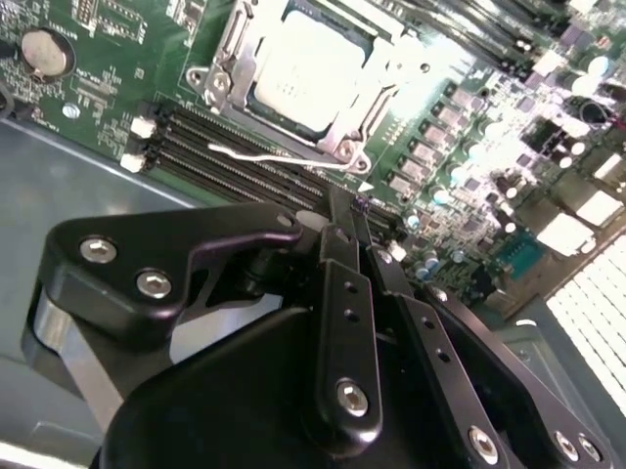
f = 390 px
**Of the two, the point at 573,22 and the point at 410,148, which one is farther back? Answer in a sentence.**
In this photo, of the point at 573,22 and the point at 410,148, the more distant one is the point at 410,148.

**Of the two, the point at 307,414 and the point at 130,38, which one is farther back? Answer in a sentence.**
In this photo, of the point at 307,414 and the point at 130,38, the more distant one is the point at 130,38.

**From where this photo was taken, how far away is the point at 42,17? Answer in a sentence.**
From where the picture was taken, the point at 42,17 is about 17.6 centimetres away.

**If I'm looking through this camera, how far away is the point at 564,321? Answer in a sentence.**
The depth of the point at 564,321 is 19.0 centimetres.

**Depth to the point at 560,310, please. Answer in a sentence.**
From where the picture was taken, the point at 560,310 is about 19.4 centimetres away.

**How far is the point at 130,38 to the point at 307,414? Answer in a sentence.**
The vector from the point at 130,38 to the point at 307,414 has a length of 18.8 centimetres.

